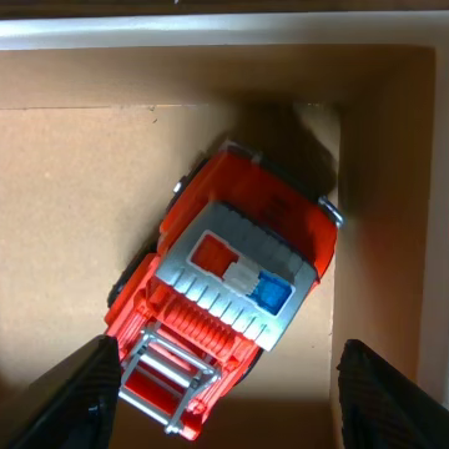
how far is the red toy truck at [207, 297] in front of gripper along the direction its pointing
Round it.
~0.02 m
